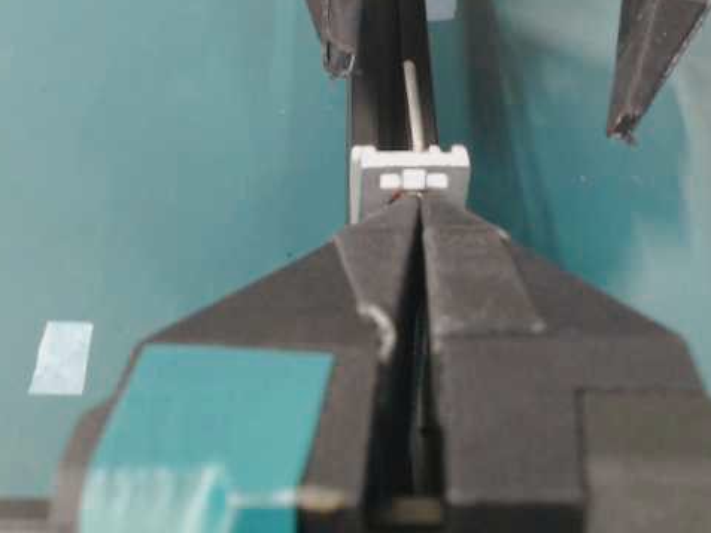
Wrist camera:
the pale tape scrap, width 1.2 cm
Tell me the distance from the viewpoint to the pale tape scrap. 20.7 cm
